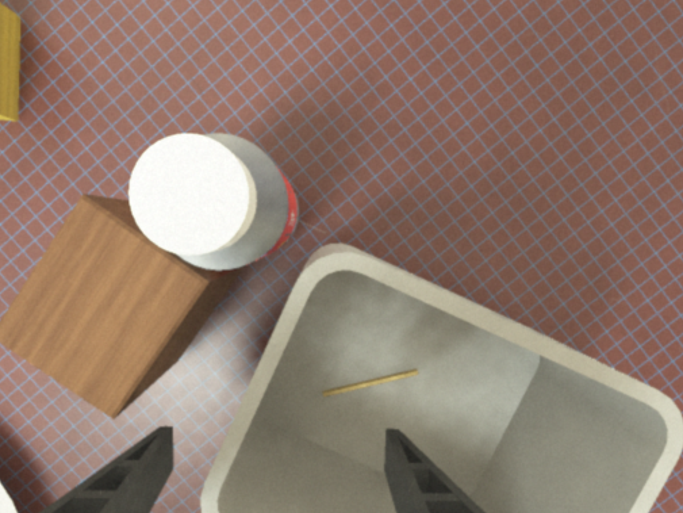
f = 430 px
does the block @ (108, 306) sit closer to the lens than the bottle @ (213, 199) does
Return a boolean. Answer: false
Estimate the distance between the camera and the bin @ (459, 408). No need to be exact. Answer: approximately 21 cm
How far back from the lens is the point at (657, 34)? No need to be exact. Answer: approximately 21 cm
Please report the distance between the lens and the point at (254, 276). No need to be exact. Answer: approximately 21 cm
Would you say the point at (303, 459) lies more than 30 cm from where the camera is? Return a boolean. Answer: false
From this vantage point, how far off is the point at (580, 295)? No need to be exact. Answer: approximately 21 cm
In this picture, how far from the camera is the point at (283, 422)? No need to be exact. Answer: approximately 21 cm
I'd like the distance from the camera to the point at (302, 37). No need to be exact. Answer: approximately 20 cm
